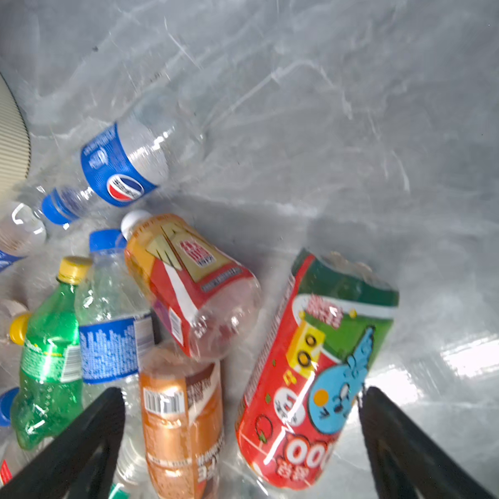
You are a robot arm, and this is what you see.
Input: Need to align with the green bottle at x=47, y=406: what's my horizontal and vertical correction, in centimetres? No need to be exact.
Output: 17 to the left, then 14 down
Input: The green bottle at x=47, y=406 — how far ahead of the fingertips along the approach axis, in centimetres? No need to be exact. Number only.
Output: 10
